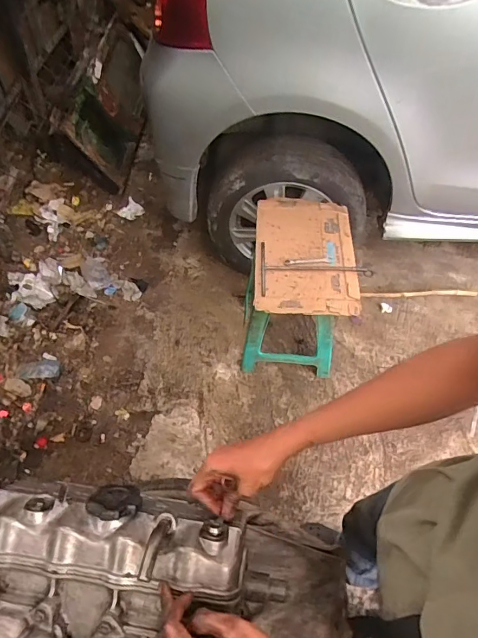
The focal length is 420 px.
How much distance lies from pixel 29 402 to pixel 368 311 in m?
1.271

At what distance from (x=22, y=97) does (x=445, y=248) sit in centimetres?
179.6

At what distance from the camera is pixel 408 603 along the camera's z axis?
0.385 metres

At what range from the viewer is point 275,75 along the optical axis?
1.105 meters

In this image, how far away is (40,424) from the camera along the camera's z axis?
135.4 cm

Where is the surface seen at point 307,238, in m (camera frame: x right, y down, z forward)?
(0.203, -0.238, 1.233)

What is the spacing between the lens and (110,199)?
5.963 feet

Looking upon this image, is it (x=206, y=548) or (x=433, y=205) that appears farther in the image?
(x=433, y=205)

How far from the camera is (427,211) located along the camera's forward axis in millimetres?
1363

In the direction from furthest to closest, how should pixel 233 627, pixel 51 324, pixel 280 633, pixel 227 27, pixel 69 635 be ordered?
pixel 51 324, pixel 227 27, pixel 280 633, pixel 69 635, pixel 233 627

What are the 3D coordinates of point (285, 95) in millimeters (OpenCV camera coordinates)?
(125, -600, 1122)

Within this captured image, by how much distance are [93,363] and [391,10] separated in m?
1.331

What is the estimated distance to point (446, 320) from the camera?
1.667 meters

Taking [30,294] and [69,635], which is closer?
[69,635]

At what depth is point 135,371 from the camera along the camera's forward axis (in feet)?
4.827

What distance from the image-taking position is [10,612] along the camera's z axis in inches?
17.37

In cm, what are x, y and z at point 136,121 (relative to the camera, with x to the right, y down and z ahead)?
(-46.7, -89.7, 189.4)

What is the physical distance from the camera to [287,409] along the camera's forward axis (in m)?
1.437

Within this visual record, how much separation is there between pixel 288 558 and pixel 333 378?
895 millimetres

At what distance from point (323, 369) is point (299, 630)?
904 millimetres

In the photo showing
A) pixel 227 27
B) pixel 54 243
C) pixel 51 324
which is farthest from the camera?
pixel 54 243

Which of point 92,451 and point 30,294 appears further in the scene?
point 30,294

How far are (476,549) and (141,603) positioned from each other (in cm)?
34.5
